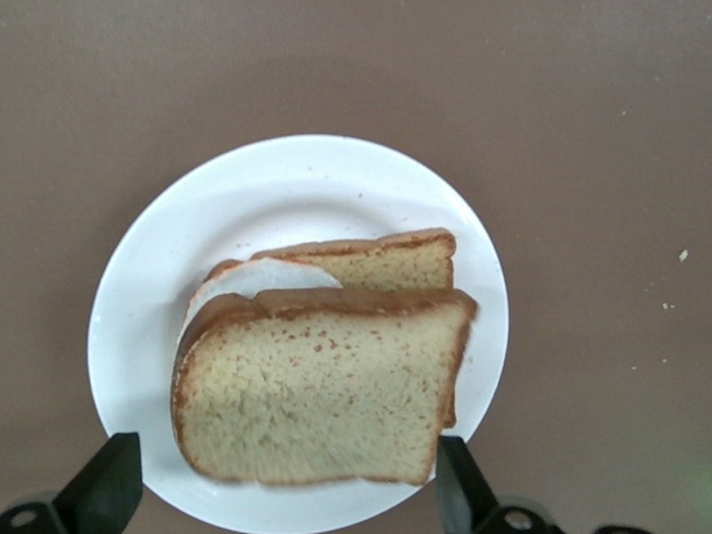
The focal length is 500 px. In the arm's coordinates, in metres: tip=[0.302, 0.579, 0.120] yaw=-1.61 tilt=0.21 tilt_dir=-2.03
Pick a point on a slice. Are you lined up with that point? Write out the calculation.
Slice: at (304, 385)
Spot straight below the gripper: (276, 383)
Offset right in the image ≈ 0.011 m
Offset up in the image ≈ -0.002 m
Image right, in the arm's axes = (cos(yaw), sin(yaw)) = (cos(-1.61), sin(-1.61)) = (-0.039, -0.999)
Image up, in the arm's axes = (-sin(yaw), cos(yaw)) = (0.999, -0.039)
Move = offset right × image right + offset up × image up = 0.011 × (-0.039, -0.999) + (-0.002) × (0.999, -0.039) = (-0.002, -0.011) m
Goal = tip + move = (0.302, 0.579) + (-0.002, -0.011) = (0.300, 0.568) m
Length of the move = √((-0.002)² + (-0.011)²) = 0.011 m
Lined up (within 0.02 m)? 0.011 < 0.02, so yes
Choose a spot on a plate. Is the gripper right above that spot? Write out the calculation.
Plate: at (284, 192)
Spot straight below the gripper: (276, 383)
Offset right in the image ≈ 0.012 m
Offset up in the image ≈ 0.078 m
Image right, in the arm's axes = (cos(yaw), sin(yaw)) = (cos(-1.61), sin(-1.61)) = (-0.039, -0.999)
Image up, in the arm's axes = (-sin(yaw), cos(yaw)) = (0.999, -0.039)
Move = offset right × image right + offset up × image up = 0.012 × (-0.039, -0.999) + 0.078 × (0.999, -0.039) = (0.077, -0.015) m
Goal = tip + move = (0.302, 0.579) + (0.077, -0.015) = (0.379, 0.564) m
Length of the move = √(0.077² + (-0.015)²) = 0.078 m
Lined up (within 0.02 m)? 0.078 ≥ 0.02, so no
